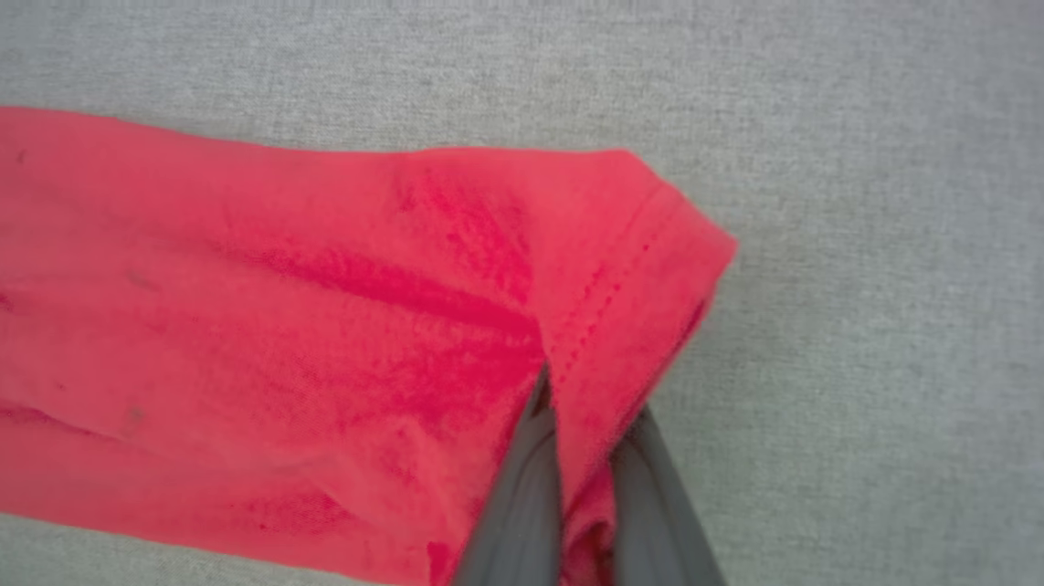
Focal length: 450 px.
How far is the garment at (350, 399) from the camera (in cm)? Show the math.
Physical size ~ 13.4 cm
Edges: (338, 572), (369, 153)
Apparent size = sqrt((369 - 338)**2 + (572 - 153)**2) = 420 px
Depth = focal length * physical size / apparent size = 450 * 13.4 / 420 = 14.4 cm
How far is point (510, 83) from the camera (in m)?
0.14
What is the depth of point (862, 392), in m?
0.13
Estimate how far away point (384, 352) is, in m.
0.14
